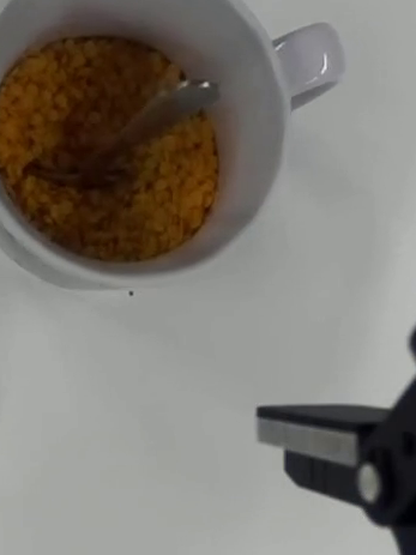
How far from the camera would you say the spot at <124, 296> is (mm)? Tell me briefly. Somewhere near 318 mm.
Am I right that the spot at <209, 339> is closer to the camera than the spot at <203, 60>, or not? no
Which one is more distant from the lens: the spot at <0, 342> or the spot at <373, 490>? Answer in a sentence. That would be the spot at <0, 342>.
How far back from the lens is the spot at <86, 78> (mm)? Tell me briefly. Looks like 273 mm.
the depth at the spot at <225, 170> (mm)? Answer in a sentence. It's 274 mm away.
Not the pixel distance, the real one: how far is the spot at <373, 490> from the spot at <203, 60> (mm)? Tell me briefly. roughly 183 mm
